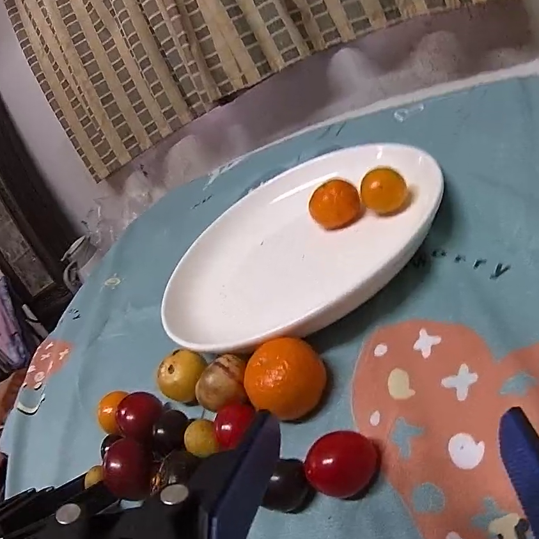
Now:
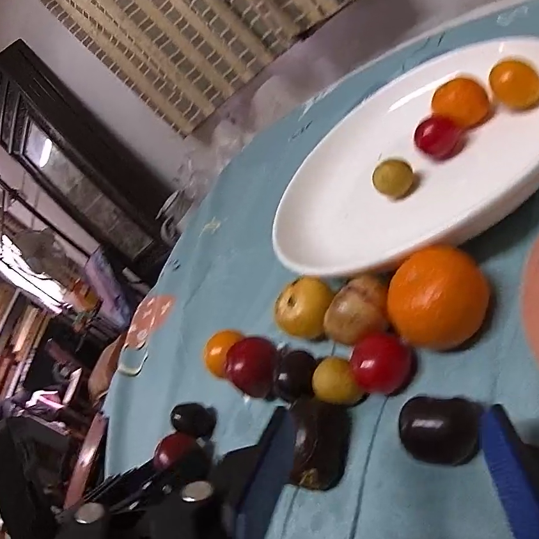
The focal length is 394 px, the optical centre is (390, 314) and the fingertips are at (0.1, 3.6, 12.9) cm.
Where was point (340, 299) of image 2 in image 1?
[209, 372]
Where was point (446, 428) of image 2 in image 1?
[283, 482]
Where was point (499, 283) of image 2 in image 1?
[336, 369]
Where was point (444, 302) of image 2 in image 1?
[285, 383]
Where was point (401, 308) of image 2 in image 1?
[253, 385]
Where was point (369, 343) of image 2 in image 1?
[229, 411]
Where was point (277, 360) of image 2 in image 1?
[158, 417]
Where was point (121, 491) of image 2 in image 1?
[38, 511]
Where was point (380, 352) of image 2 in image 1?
[236, 418]
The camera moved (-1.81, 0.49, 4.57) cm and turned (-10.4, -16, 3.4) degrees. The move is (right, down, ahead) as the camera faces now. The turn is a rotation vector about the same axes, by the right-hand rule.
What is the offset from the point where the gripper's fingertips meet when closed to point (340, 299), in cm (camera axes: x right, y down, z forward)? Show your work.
Same point in image 1: (209, 372)
Lens distortion: too large to triangulate
Depth ≈ 19.5 cm
Right of the camera = (x - centre x) * depth / focal length = (340 - 390) * 19.5 / 394 = -2.5 cm
Down from the camera = (y - centre y) * depth / focal length = (299 - 314) * 19.5 / 394 = -0.7 cm
Offset = (right, down, depth) - fingertips = (-2.5, -0.7, 19.5) - (0.1, 3.6, 12.9) = (-2.6, -4.3, 6.6) cm
Would closing now pinch that exact spot? no
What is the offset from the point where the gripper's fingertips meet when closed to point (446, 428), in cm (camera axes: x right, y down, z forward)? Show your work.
Same point in image 1: (283, 482)
Lens distortion: too large to triangulate
Depth ≈ 13.8 cm
Right of the camera = (x - centre x) * depth / focal length = (446 - 390) * 13.8 / 394 = 2.0 cm
Down from the camera = (y - centre y) * depth / focal length = (428 - 314) * 13.8 / 394 = 4.0 cm
Offset = (right, down, depth) - fingertips = (2.0, 4.0, 13.8) - (0.1, 3.6, 12.9) = (1.9, 0.4, 0.9) cm
Would closing now pinch that exact spot? maybe
